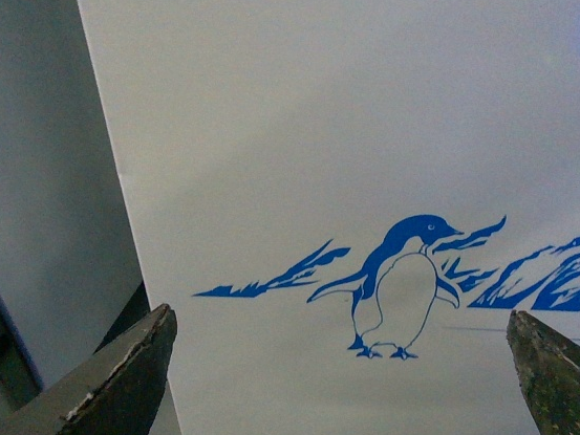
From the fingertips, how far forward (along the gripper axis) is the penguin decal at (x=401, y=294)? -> 0.145 meters.
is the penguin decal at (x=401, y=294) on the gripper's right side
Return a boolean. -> True
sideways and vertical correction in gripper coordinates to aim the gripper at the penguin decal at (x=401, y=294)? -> 0.056 meters to the right; 0.105 meters down.
